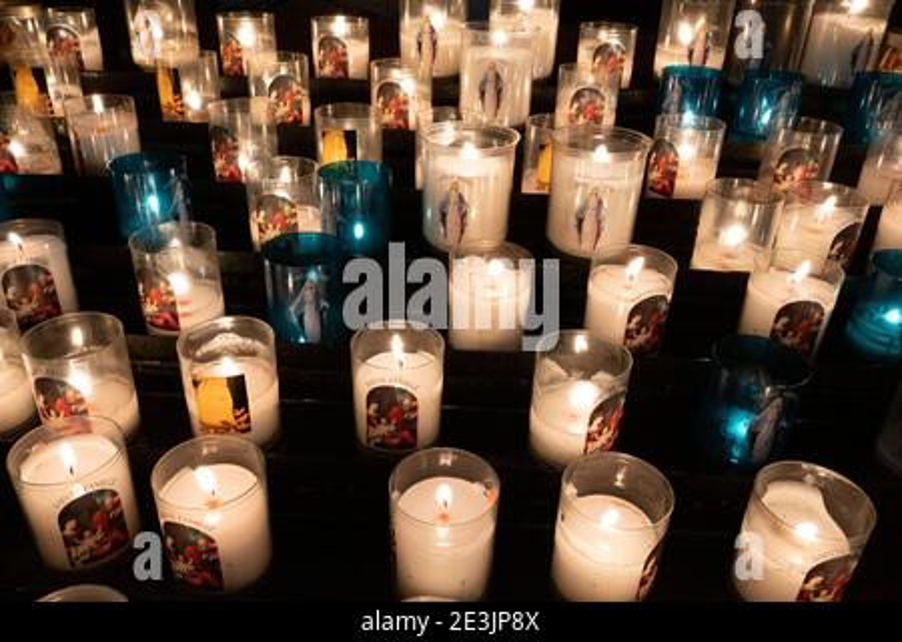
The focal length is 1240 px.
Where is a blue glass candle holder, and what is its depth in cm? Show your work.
Position in the image: (750, 402)
Edge pixels: (726, 466), (770, 340)
Size in the image = sqrt((770 - 726)^2 + (466 - 340)^2) = 133 px
Real size ≈ 6.8 cm
Depth = focal length * real size / size in the image = 1240 * 6.8 / 133 = 63.4 cm
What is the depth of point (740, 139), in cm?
89.9
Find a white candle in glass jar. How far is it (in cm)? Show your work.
Position in the image: (79, 500)
Edge pixels: (69, 436), (89, 566)
Size in the image = sqrt((89 - 69)^2 + (566 - 436)^2) = 132 px
Real size ≈ 6.3 cm
Depth = focal length * real size / size in the image = 1240 * 6.3 / 132 = 59.2 cm
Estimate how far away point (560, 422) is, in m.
0.63
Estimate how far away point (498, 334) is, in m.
0.69
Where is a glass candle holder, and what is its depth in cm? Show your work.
Position in the image: (213, 512)
Edge pixels: (205, 438), (223, 590)
Size in the image = sqrt((223 - 205)^2 + (590 - 438)^2) = 153 px
Real size ≈ 7.3 cm
Depth = focal length * real size / size in the image = 1240 * 7.3 / 153 = 59.2 cm
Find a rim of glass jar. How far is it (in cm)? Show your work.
Position in the image: (808, 474)
Edge pixels: (758, 474), (874, 520)
Size in the image = sqrt((874 - 758)^2 + (520 - 474)^2) = 125 px
Real size ≈ 6.0 cm
Depth = focal length * real size / size in the image = 1240 * 6.0 / 125 = 59.5 cm
